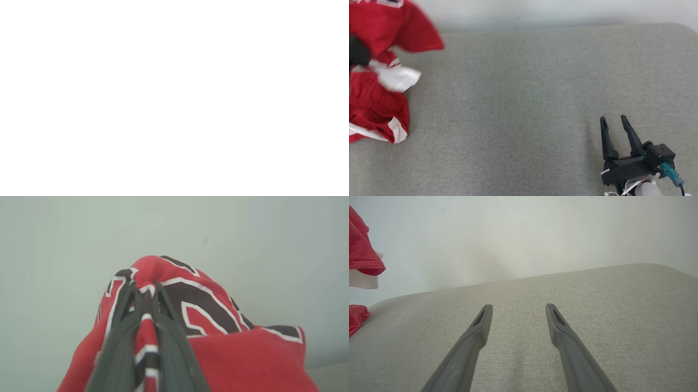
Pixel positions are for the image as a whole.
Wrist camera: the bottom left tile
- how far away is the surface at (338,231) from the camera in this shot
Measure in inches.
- 19.7 in
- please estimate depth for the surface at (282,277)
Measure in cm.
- 52.3 cm
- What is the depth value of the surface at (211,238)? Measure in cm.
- 45.7 cm
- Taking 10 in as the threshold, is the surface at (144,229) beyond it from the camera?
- yes
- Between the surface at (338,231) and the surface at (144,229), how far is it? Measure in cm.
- 42.3 cm
